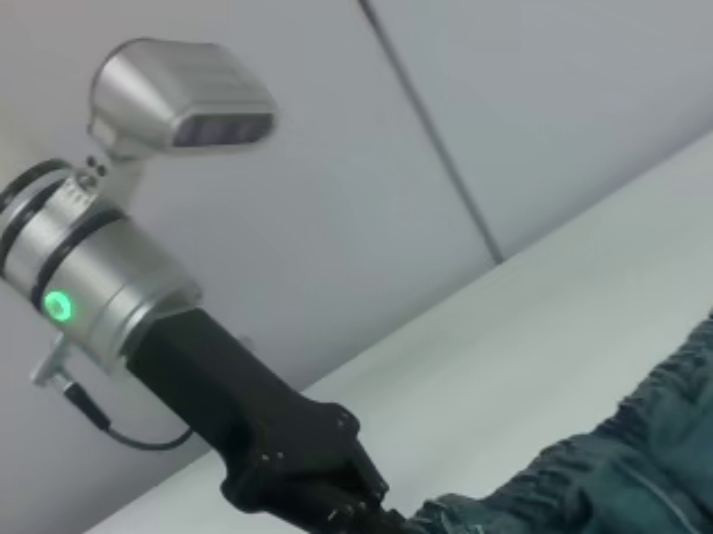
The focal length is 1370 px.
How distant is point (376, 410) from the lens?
2.747 ft

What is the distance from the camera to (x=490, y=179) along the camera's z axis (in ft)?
3.128

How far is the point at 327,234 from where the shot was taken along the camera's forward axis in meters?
0.927

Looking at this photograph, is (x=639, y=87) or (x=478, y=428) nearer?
(x=478, y=428)

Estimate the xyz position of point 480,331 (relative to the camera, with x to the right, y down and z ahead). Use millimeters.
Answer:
(79, 41, 867)

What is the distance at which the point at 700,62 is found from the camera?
97.8cm

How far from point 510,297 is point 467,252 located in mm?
77

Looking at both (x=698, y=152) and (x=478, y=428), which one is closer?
(x=478, y=428)

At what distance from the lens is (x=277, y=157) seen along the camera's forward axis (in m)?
0.902

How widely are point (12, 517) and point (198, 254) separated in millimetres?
221

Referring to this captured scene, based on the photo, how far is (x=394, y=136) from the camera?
3.028ft

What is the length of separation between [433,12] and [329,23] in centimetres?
7.1

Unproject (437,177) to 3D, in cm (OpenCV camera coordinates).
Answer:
(5.6, -6.1, 94.1)

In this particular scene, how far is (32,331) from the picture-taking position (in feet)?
2.930

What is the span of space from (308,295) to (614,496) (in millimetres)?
420

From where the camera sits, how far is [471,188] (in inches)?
37.45

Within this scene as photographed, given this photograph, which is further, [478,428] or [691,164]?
[691,164]

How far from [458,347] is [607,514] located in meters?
0.331

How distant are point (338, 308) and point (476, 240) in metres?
0.109

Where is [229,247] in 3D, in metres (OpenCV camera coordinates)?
(-0.083, -0.012, 0.908)

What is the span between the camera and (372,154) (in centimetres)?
92.2
